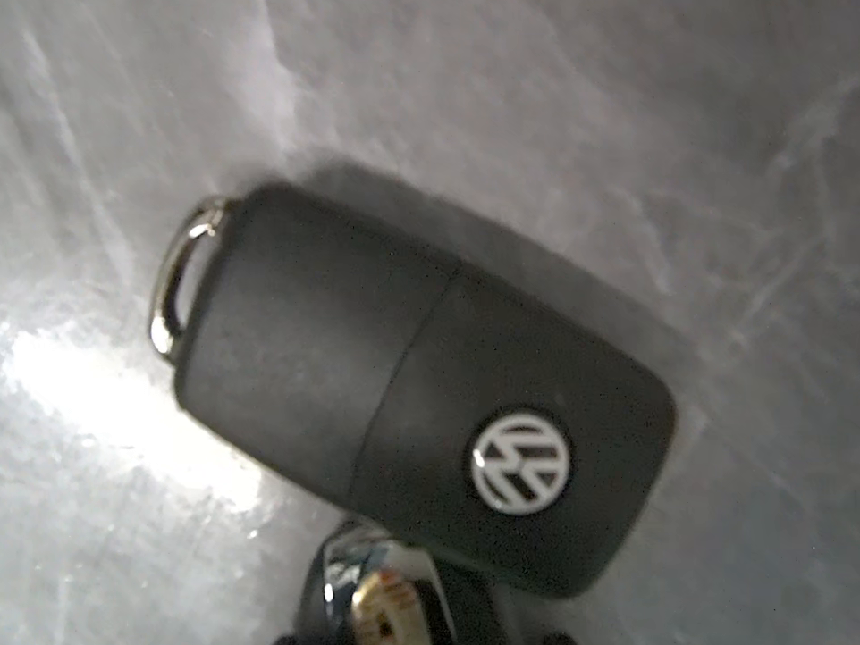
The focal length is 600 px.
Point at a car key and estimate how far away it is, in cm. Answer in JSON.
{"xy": [406, 384], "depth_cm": 6.7}
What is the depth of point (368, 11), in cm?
7.9
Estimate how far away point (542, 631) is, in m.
0.09
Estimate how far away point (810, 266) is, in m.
0.09
